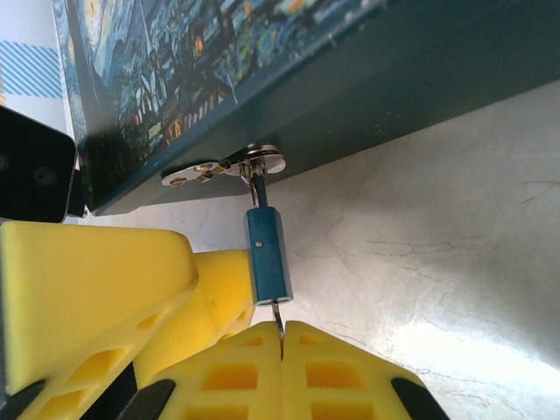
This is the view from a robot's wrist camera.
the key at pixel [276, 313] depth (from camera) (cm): 9
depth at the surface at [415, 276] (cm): 11
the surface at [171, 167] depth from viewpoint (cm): 8
